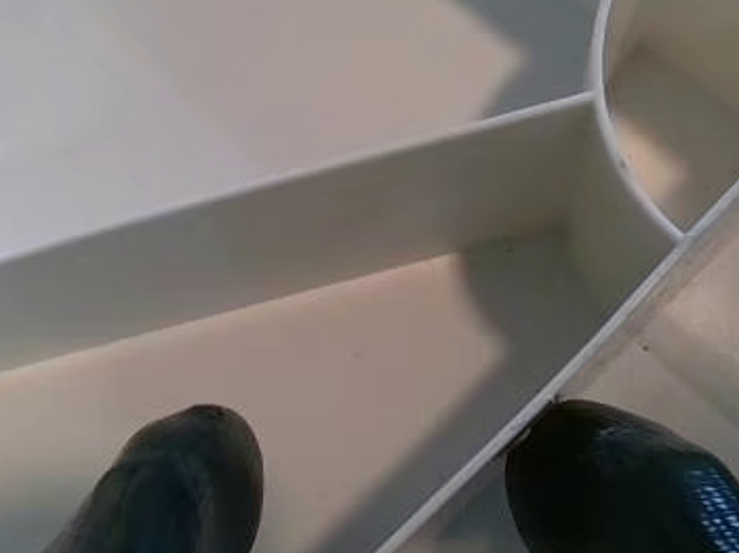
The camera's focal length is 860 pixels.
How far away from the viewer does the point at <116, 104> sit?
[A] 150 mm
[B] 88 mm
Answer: A
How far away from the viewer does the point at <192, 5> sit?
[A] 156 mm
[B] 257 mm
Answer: A
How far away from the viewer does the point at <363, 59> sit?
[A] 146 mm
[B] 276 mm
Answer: A
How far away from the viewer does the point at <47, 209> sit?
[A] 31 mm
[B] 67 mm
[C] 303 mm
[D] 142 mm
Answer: D
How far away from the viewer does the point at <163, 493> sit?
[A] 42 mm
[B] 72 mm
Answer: B
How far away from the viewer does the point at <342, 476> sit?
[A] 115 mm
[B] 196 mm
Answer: A
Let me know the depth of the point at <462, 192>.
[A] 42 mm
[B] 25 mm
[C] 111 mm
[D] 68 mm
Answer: C
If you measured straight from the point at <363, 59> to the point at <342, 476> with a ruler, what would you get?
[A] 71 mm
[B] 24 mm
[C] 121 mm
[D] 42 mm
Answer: A
